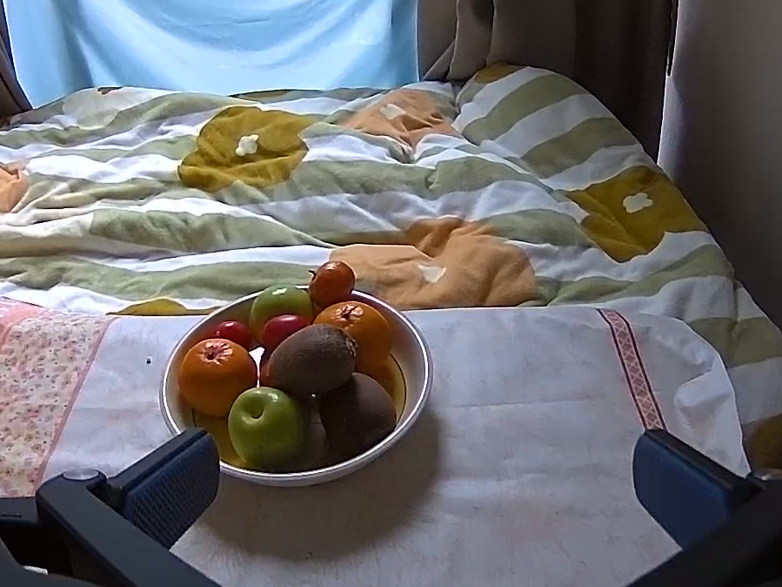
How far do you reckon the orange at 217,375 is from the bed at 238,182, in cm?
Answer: 69.6 centimetres
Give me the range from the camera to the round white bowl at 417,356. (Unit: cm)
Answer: 47.9 centimetres
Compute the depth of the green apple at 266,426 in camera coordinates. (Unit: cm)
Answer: 39.4 centimetres
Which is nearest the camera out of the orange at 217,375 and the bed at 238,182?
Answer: the orange
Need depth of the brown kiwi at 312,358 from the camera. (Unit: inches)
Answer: 16.3 inches
